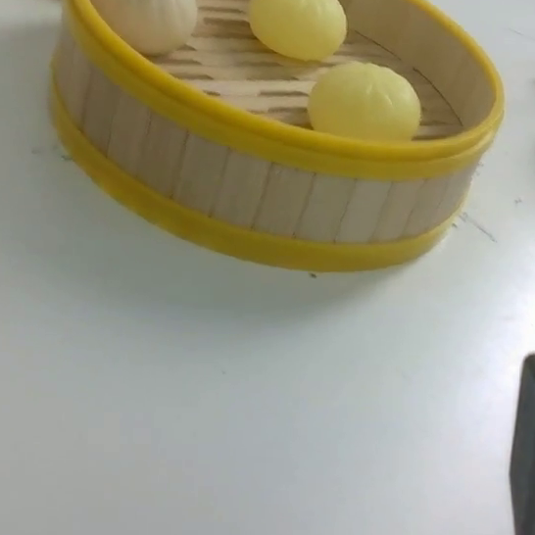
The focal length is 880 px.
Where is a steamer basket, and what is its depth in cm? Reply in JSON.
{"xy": [187, 134], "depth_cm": 36.3}
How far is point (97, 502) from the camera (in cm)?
27.5
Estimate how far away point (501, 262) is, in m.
0.452
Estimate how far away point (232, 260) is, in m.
0.387
